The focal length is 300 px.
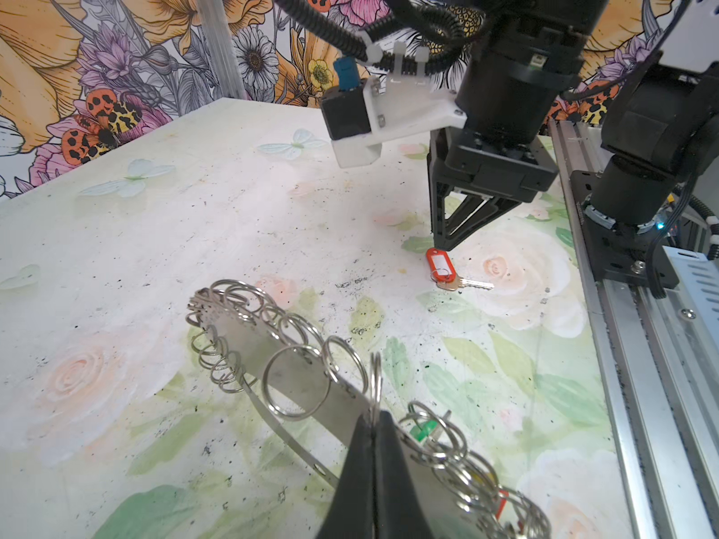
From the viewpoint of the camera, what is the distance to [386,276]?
301mm

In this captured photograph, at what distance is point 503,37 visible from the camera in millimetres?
153

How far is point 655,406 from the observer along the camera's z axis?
0.681ft

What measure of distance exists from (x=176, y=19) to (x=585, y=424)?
876mm

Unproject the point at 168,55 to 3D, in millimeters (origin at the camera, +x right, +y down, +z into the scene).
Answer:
(-382, -403, 618)

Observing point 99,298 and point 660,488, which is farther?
point 99,298

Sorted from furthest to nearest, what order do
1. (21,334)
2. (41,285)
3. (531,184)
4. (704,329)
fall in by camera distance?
(41,285) → (21,334) → (704,329) → (531,184)

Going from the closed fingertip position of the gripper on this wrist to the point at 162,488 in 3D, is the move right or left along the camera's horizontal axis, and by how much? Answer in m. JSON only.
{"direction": "left", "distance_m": 0.122}

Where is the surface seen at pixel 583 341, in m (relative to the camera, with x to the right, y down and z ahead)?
(0.187, 0.055, 0.243)

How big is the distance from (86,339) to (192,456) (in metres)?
0.15

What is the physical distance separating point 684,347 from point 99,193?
26.35 inches

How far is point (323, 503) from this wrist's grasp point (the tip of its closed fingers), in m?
0.12

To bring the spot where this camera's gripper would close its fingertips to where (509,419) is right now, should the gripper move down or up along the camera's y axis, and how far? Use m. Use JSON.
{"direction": "down", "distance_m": 0.048}

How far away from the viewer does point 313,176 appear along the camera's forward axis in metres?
0.45

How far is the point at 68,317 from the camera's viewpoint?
0.942 feet

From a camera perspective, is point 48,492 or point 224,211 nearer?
point 48,492

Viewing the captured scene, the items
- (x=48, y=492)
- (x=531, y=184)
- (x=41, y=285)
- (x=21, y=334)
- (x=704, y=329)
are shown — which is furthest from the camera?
(x=41, y=285)

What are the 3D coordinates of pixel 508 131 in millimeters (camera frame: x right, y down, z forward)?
(90, -78, 176)

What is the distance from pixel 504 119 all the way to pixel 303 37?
633mm

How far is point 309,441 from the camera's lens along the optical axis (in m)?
0.20

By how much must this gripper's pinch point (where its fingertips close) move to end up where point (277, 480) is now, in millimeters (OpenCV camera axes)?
(-53, 72, 95)

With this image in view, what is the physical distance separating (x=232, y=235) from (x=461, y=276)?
0.26 meters

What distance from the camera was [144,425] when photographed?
0.22 metres

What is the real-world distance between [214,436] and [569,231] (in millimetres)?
390

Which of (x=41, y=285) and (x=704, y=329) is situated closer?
(x=704, y=329)

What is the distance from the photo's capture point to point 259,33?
66.6 cm

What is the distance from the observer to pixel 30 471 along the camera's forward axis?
20.4cm
